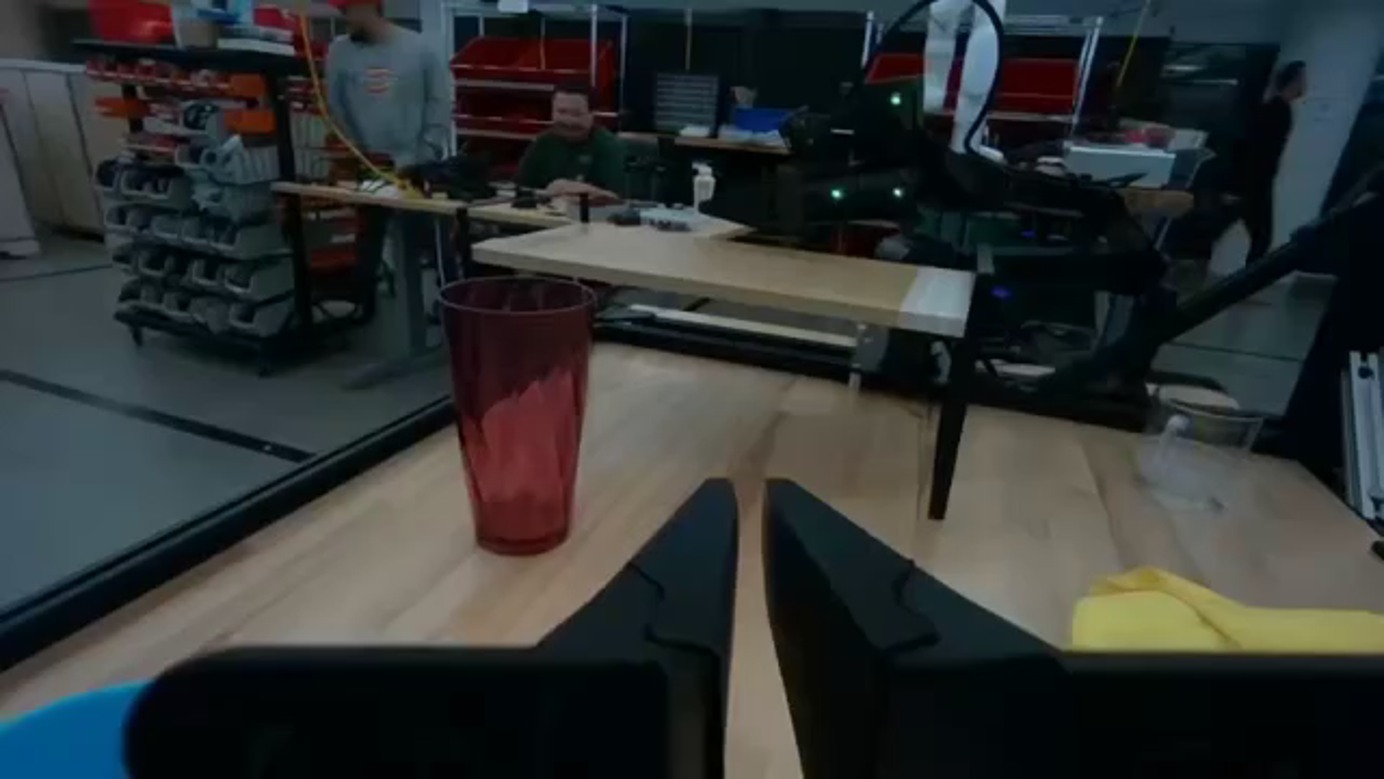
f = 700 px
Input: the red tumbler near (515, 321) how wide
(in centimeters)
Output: ~7.3 cm
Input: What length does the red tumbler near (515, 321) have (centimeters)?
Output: ~17.2 cm
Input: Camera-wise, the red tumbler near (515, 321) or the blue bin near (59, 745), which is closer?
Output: the blue bin
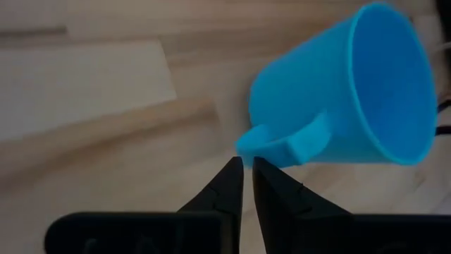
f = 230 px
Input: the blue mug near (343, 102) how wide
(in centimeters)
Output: ~7.5 cm
